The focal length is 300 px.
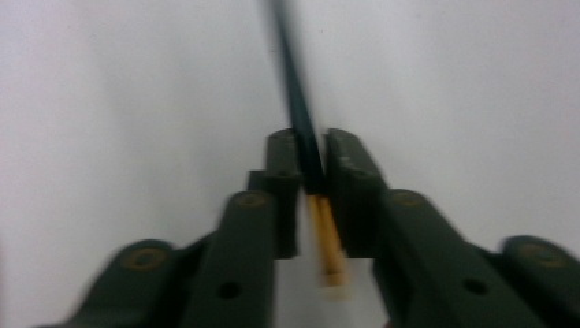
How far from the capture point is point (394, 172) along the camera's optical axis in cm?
10.9

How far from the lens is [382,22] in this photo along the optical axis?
0.10 m

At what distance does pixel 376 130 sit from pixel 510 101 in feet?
0.16

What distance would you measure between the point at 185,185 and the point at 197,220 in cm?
1.4

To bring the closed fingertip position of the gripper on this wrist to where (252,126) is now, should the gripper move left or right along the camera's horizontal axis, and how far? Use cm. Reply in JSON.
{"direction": "left", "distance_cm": 2.2}

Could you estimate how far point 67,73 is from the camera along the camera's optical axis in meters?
0.11

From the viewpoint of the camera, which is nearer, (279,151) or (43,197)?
(279,151)

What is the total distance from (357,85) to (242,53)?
42 mm

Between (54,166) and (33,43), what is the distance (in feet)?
0.15

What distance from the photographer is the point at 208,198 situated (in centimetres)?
11.1

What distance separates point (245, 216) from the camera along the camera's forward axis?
6.5 centimetres

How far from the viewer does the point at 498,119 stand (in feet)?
0.35

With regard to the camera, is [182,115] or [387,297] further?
[182,115]

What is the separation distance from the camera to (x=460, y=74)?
0.10 metres

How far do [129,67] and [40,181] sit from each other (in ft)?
0.18

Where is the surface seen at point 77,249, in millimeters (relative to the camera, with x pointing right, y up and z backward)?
(-83, -33, -115)

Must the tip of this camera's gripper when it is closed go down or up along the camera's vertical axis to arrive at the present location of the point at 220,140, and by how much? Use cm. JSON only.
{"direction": "up", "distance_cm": 1.7}

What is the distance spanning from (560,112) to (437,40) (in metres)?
0.05

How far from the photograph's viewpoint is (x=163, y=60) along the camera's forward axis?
106 millimetres

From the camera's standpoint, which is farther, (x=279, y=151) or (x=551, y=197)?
(x=551, y=197)

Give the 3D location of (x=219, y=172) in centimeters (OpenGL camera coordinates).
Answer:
(-2.6, -0.3, -11.0)

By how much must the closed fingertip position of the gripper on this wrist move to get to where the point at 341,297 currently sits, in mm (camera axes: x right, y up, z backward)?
(11, -43, -1)

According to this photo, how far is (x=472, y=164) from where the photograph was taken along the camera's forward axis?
0.355 ft

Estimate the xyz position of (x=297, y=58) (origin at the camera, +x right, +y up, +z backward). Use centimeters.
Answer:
(0.3, 3.8, -10.5)

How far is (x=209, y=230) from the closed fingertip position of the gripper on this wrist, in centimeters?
4.3
